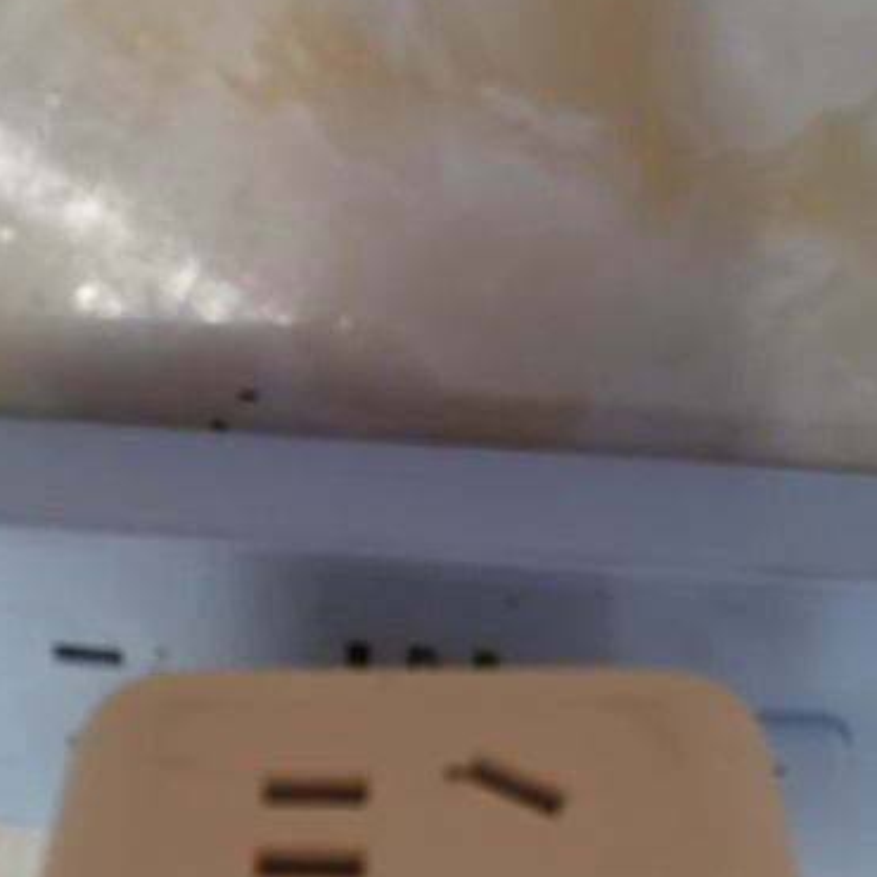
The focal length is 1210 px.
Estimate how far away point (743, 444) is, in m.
0.135
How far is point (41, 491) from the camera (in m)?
0.123
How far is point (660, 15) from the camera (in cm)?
11.3
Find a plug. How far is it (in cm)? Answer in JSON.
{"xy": [297, 852], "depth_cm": 8.1}
